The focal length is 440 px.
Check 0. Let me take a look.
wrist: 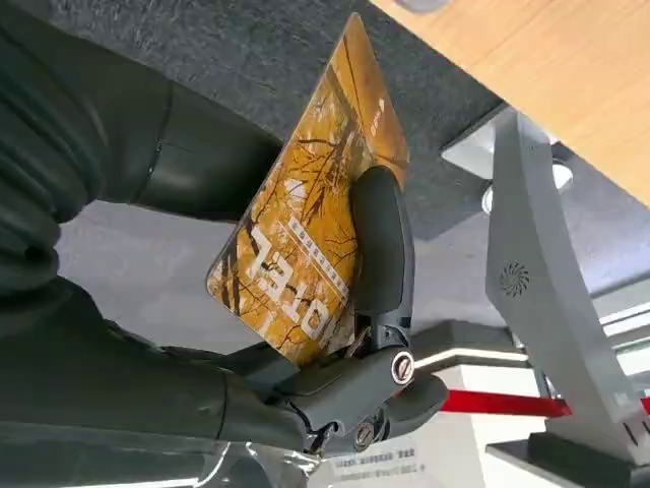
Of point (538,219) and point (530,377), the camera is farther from point (530,377).
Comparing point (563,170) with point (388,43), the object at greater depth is point (563,170).
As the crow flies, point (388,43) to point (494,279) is 0.70 m.
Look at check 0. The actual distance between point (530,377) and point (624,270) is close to 1.12 m.
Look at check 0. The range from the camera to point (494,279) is 1.22 m.
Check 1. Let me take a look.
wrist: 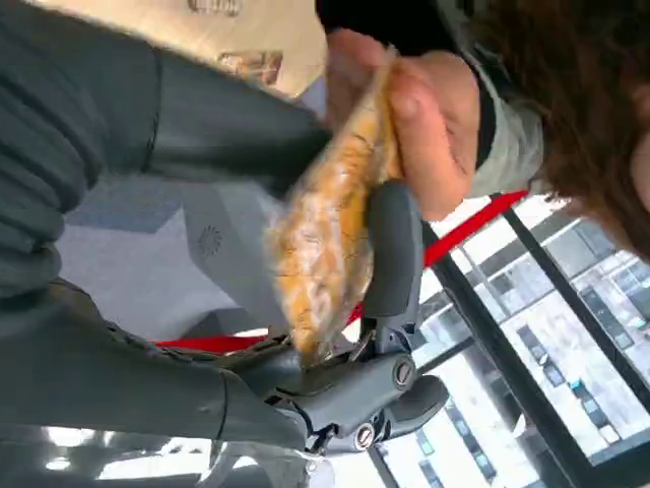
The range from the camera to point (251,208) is 1.49 m.
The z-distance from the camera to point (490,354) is 3.35 m.
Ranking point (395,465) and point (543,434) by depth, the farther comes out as point (395,465).
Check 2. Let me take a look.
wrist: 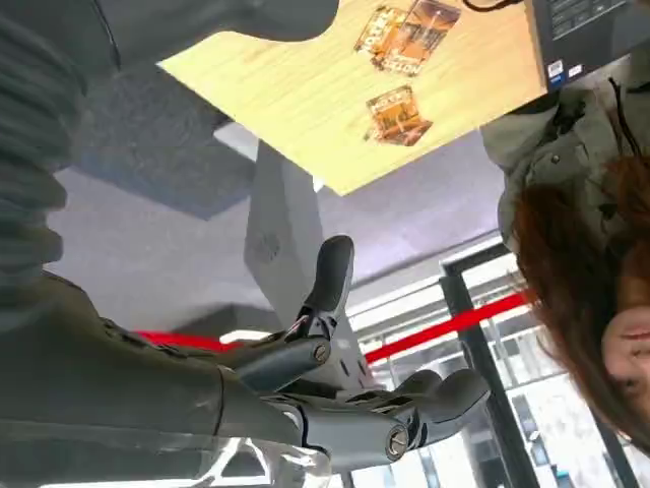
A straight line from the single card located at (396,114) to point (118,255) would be 2.18 m long.
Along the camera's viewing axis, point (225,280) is 3.03 m out.
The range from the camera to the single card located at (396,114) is 0.54 m.
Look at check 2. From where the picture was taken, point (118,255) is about 2.38 m away.
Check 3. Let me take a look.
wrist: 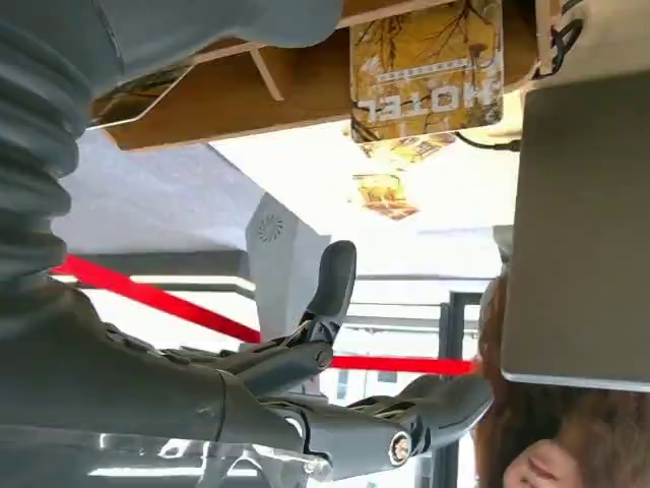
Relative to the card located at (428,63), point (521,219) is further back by 0.07 m.
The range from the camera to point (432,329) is 3.81 m.
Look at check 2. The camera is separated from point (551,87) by 0.54 m.
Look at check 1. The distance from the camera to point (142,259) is 2.42 m.
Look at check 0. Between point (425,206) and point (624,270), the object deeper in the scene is point (624,270).
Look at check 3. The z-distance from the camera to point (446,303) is 3.63 m.
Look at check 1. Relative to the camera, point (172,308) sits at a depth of 3.12 m.
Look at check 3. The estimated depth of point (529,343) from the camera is 0.16 m.
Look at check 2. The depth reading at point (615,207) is 0.68 m.
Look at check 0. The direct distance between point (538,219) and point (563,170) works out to 0.59 m.
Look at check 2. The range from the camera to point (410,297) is 3.90 m.
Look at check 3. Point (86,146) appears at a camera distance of 2.26 m.
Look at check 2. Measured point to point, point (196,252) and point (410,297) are 2.06 m apart.
